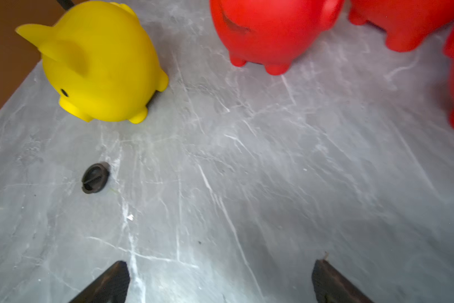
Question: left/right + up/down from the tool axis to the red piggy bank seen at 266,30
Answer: right 4 cm, up 11 cm

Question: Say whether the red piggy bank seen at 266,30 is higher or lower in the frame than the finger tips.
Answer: higher

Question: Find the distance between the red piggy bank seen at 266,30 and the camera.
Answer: 15 cm

